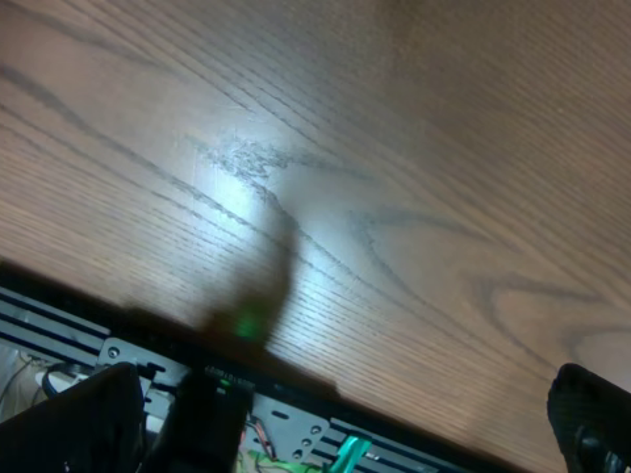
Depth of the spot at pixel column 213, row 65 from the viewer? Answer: around 27.3 cm
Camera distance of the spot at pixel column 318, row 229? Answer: around 32.0 cm
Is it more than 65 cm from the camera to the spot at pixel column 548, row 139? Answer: no
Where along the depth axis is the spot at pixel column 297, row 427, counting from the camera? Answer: around 37.8 cm
